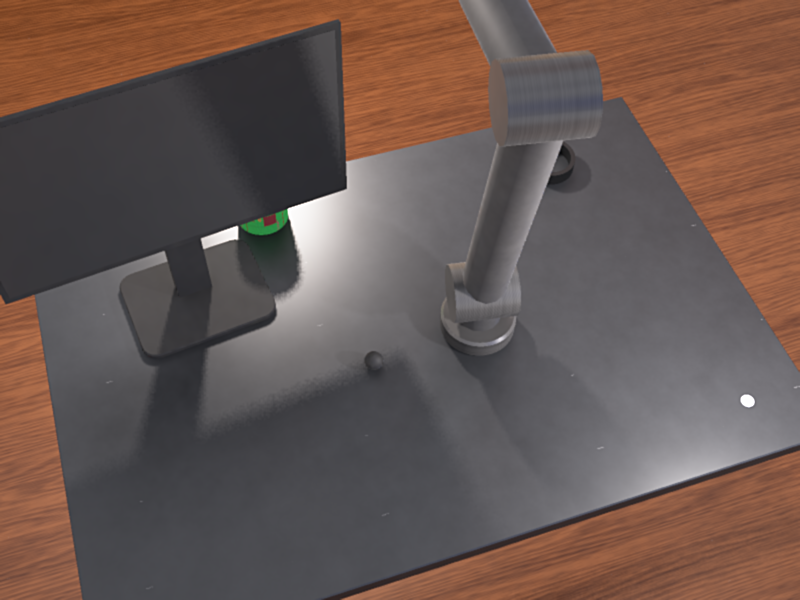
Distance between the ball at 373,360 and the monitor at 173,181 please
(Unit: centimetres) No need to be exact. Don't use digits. forty centimetres
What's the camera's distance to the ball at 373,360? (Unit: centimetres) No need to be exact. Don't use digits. one hundred fifty-one centimetres
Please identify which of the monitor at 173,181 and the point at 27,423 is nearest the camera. the monitor at 173,181
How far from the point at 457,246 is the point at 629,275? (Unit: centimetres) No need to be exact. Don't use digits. twenty-nine centimetres
